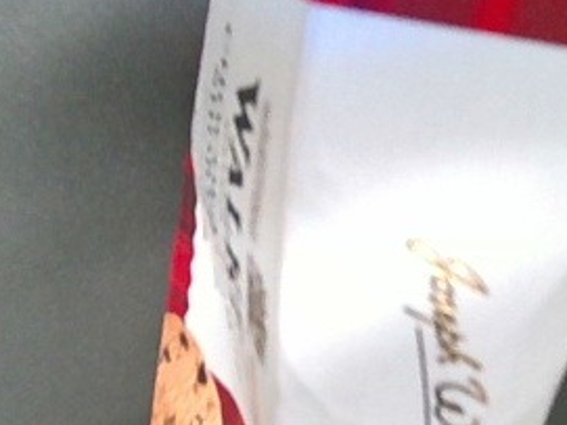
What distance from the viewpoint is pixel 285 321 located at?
0.089 metres

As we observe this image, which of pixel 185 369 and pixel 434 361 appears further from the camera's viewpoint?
pixel 185 369

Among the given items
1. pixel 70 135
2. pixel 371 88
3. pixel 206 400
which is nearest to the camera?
pixel 371 88

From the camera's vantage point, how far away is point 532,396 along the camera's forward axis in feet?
0.286

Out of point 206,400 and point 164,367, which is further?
point 164,367

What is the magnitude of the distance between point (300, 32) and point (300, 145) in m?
0.011

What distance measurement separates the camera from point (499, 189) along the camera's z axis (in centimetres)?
8.2

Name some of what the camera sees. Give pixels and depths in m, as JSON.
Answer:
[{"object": "long red-tartan cardboard cookie box", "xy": [388, 300], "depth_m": 0.084}]

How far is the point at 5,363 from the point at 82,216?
36 millimetres

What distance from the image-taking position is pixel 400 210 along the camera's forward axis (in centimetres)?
8.3

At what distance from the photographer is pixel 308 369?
0.291 feet

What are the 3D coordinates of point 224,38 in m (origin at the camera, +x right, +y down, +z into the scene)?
(-0.008, -0.023, 0.115)

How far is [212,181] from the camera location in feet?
0.389

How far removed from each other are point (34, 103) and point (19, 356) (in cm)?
5.2

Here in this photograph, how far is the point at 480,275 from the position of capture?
0.083 metres

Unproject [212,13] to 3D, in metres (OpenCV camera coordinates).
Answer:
(-0.010, -0.029, 0.126)

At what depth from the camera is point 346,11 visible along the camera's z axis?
0.260 feet
